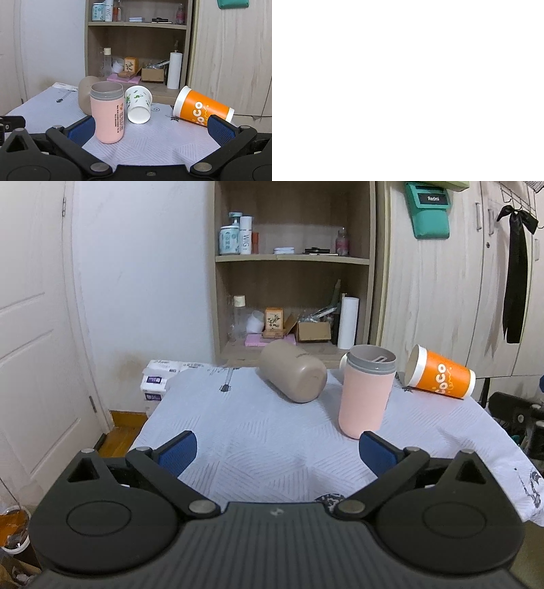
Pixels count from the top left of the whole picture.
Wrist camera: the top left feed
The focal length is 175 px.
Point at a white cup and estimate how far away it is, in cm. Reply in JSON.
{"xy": [139, 107], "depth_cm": 38.6}
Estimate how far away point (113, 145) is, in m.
0.32
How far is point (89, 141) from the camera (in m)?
0.33
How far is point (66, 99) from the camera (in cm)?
48.1
